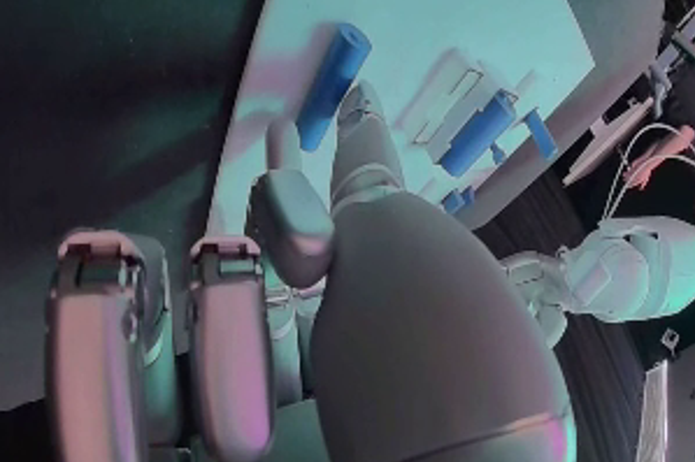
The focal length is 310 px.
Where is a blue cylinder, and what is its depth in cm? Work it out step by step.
Location: (498, 110)
Endpoints: (445, 168), (512, 101)
Size in the image = sqrt((512 - 445)**2 + (168 - 101)**2) = 95 px
Physical size ~ 6.1 cm
Depth = focal length * physical size / size in the image = 310 * 6.1 / 95 = 19.9 cm
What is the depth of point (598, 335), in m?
1.770
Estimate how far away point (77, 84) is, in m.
0.079
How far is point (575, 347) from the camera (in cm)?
155.4
